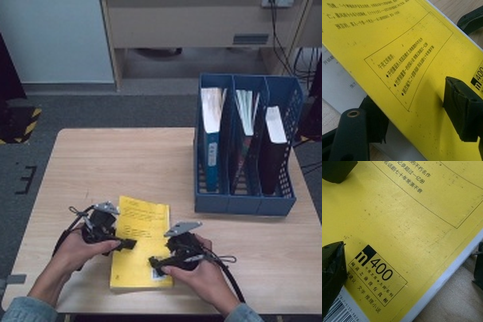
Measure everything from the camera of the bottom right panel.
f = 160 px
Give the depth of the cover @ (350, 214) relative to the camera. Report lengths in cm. 10.4 centimetres.
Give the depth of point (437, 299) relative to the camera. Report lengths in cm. 10.2 centimetres.
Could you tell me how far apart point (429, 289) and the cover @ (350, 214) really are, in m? 0.066 metres.
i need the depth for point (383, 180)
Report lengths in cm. 10.9 centimetres.
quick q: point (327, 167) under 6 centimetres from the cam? No.
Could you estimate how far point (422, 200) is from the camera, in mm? 108 millimetres.
